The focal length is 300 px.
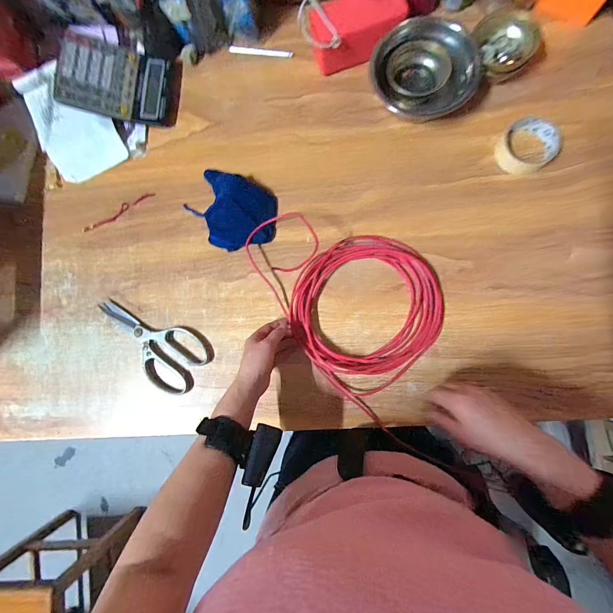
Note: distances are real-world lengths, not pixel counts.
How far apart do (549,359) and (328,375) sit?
13.50 inches

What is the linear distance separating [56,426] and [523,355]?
80.1cm

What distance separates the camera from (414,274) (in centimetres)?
49.3

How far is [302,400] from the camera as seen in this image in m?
0.501

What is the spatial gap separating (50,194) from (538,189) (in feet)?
2.913

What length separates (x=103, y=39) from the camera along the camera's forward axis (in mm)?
561

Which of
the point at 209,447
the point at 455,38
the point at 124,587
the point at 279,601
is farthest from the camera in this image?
the point at 455,38

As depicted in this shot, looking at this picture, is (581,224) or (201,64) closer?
(581,224)

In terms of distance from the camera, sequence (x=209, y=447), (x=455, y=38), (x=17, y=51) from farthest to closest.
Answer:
1. (x=17, y=51)
2. (x=455, y=38)
3. (x=209, y=447)

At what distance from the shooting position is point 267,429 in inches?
15.27

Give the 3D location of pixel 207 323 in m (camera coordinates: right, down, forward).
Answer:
(-0.173, 0.030, 0.529)

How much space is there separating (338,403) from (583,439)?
1180 mm

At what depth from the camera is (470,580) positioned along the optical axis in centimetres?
19.1

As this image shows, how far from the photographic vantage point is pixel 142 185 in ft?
1.845

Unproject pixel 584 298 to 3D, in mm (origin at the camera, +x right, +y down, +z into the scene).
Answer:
(428, -13, 466)

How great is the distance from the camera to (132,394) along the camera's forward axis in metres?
0.522

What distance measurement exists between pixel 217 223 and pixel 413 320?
1.211ft

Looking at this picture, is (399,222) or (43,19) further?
(43,19)

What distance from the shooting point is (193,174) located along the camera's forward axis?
1.834 ft

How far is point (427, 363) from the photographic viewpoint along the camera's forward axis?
0.488m

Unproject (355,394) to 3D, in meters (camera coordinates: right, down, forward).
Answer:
(0.081, 0.144, 0.492)

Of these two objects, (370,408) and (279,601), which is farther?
(370,408)

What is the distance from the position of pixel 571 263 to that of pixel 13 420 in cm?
100.1
